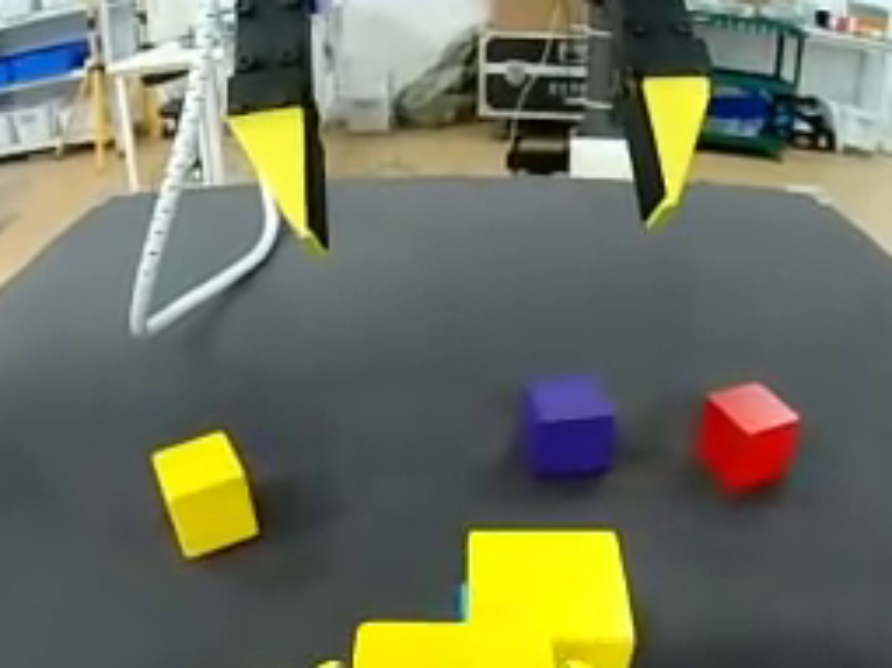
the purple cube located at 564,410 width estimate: 36 millimetres.
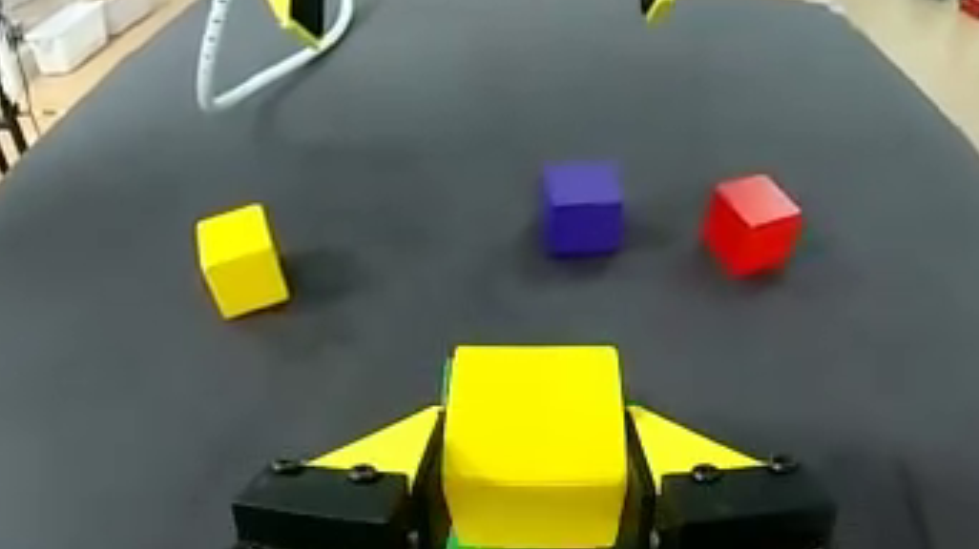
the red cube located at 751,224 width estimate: 43 millimetres.
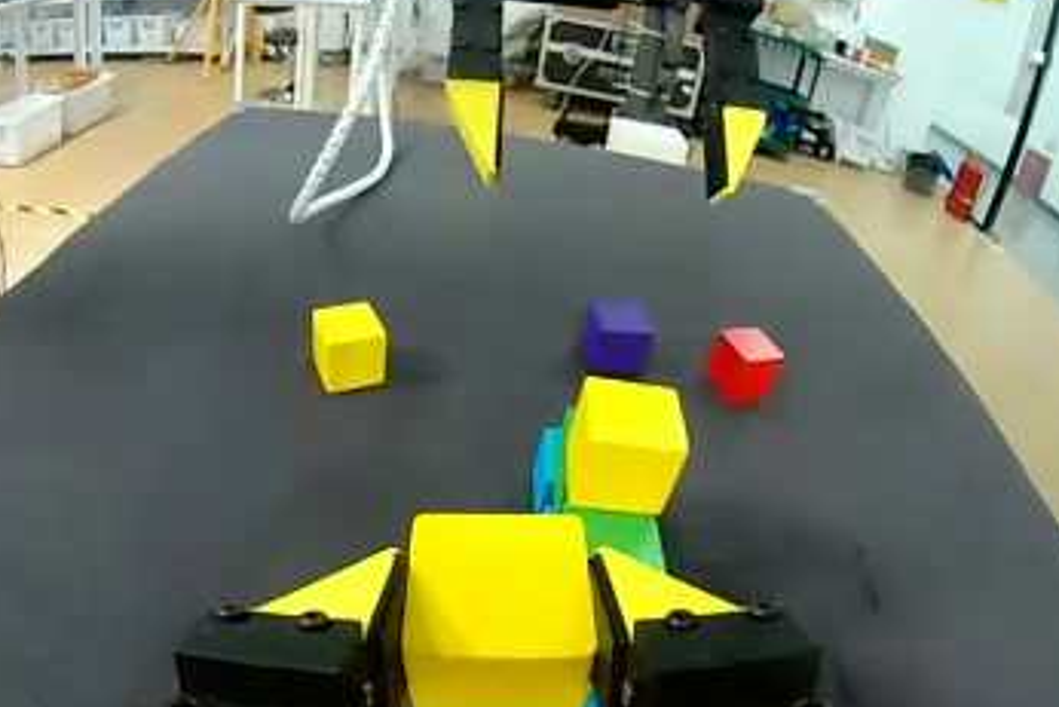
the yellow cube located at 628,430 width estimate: 34 millimetres.
